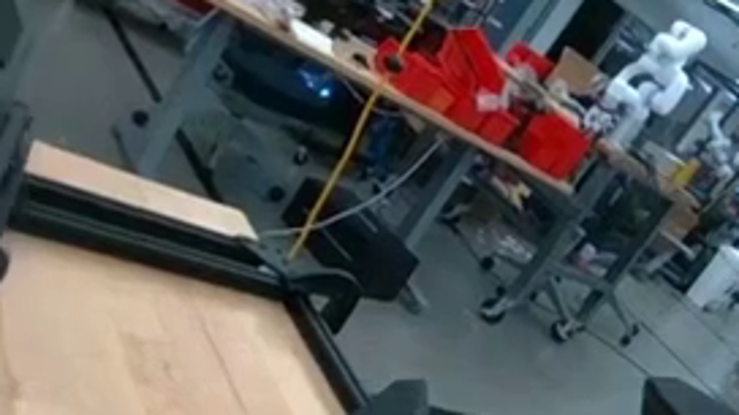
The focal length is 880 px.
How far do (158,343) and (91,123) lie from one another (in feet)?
9.452

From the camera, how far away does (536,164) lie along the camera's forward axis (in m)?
3.428

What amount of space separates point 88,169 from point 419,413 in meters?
0.848

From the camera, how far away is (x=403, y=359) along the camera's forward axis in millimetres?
3100

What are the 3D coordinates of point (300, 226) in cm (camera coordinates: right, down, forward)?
(-26.5, 8.0, 352.4)

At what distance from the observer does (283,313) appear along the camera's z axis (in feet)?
2.888

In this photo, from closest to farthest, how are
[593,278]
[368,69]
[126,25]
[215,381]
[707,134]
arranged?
[215,381], [368,69], [593,278], [126,25], [707,134]

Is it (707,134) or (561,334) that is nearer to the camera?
(561,334)

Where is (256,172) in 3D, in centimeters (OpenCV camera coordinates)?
(-46.1, -14.2, 375.4)

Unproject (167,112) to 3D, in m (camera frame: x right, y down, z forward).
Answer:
(-0.701, -0.328, 3.185)

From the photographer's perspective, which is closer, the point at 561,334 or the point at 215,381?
the point at 215,381

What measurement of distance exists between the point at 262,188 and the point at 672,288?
2.892 metres

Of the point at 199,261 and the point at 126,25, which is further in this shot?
the point at 126,25

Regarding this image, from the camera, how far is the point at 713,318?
5.063m

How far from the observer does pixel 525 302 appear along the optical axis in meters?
4.348

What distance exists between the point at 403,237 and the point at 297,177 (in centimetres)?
52.2

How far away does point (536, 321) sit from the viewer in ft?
14.338

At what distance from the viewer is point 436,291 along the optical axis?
3.916m

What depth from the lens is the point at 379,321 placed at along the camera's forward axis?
3291 mm

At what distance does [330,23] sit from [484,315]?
5.213ft

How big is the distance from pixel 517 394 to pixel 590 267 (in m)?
1.112

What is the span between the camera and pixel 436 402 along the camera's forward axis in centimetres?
295.9

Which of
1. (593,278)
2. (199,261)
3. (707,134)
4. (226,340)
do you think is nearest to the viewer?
(226,340)
